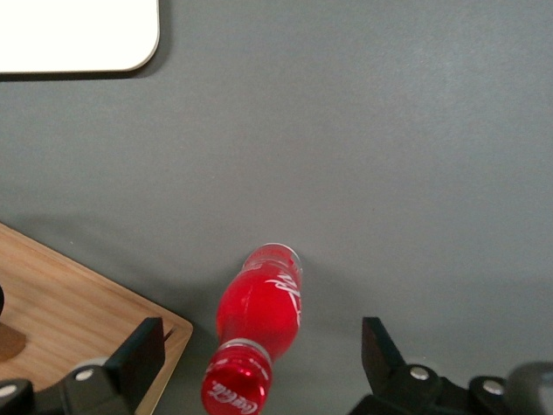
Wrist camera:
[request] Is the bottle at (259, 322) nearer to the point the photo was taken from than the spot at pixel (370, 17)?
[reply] Yes
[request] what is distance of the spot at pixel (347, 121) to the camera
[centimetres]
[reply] 30.2 cm from the camera.
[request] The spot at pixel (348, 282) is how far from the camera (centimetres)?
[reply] 31.4 cm, roughly.
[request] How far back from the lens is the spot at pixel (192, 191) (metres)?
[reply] 0.314 m, roughly.
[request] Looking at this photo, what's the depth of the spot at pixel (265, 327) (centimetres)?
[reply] Depth: 18.1 cm.
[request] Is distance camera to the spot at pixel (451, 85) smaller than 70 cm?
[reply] Yes
